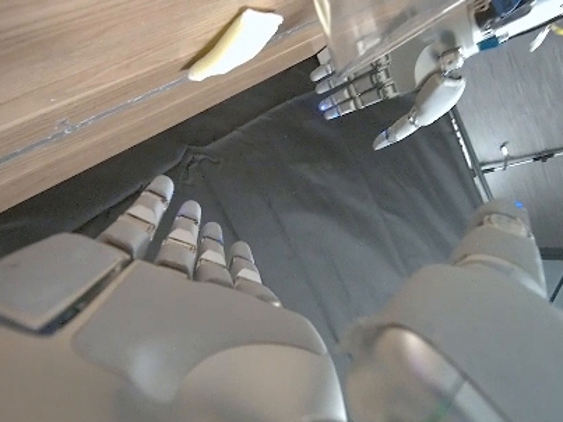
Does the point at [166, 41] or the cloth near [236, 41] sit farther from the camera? The cloth near [236, 41]
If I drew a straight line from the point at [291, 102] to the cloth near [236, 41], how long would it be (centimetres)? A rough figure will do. 44 cm
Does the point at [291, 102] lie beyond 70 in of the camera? No
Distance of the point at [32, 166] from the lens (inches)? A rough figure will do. 14 in
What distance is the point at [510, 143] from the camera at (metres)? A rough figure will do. 1.80 m
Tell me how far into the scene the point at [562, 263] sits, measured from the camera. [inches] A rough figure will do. 75 in
